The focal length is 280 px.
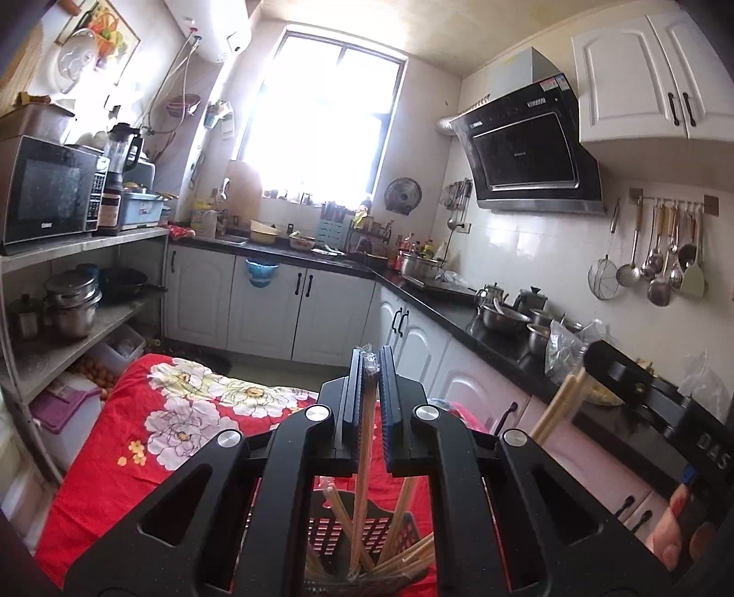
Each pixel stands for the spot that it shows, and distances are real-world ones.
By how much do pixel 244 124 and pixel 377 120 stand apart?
3.544 feet

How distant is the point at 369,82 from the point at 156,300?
233.8 cm

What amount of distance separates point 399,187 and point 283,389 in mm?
1896

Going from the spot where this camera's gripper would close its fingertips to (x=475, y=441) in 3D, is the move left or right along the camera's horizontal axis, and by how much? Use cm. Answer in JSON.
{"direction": "right", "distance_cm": 2.9}

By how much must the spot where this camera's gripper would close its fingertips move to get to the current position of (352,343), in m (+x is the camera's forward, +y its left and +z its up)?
(1.613, 0.088, -0.277)

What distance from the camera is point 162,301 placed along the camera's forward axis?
1.325 meters

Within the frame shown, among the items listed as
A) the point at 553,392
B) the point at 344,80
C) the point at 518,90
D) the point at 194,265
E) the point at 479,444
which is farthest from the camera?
the point at 344,80

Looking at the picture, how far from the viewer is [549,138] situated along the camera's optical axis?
889mm

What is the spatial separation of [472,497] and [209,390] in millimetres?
557

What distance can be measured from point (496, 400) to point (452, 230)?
5.085ft

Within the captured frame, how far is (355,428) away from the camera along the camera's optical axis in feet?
0.247

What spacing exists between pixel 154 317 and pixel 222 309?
1.476 ft

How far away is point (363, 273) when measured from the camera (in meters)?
1.644

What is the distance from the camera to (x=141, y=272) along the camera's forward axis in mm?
1243

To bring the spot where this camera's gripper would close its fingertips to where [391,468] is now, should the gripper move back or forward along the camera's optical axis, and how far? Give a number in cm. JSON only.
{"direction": "back", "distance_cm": 6.7}

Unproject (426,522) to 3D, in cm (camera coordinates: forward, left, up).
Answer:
(30.0, -8.7, -33.0)

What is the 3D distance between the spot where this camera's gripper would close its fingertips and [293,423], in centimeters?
6.2

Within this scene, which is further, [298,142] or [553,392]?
[298,142]

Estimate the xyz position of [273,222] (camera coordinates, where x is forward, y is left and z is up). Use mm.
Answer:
(1958, 679, 512)

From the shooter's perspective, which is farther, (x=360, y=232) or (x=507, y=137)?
(x=360, y=232)

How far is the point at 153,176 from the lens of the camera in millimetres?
1153

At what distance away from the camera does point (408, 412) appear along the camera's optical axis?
8.0 centimetres

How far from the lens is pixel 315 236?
2048mm

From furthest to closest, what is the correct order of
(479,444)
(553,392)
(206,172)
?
1. (206,172)
2. (553,392)
3. (479,444)

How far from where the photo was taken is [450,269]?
6.359 ft

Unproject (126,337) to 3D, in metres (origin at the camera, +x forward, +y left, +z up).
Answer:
(0.958, 1.123, -0.208)

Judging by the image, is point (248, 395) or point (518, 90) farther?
point (518, 90)
